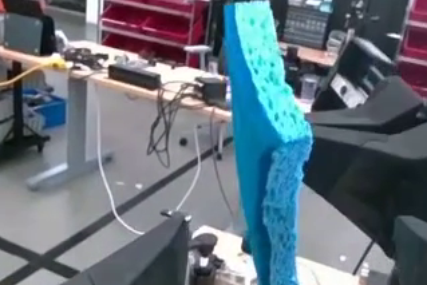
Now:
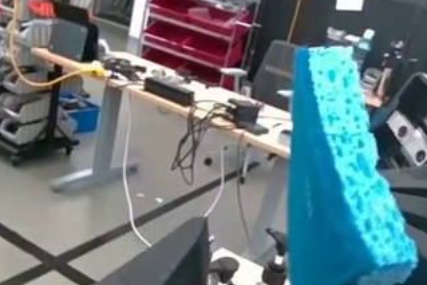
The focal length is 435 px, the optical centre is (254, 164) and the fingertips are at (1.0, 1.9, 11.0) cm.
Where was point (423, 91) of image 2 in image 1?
[357, 52]
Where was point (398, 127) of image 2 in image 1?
[339, 87]
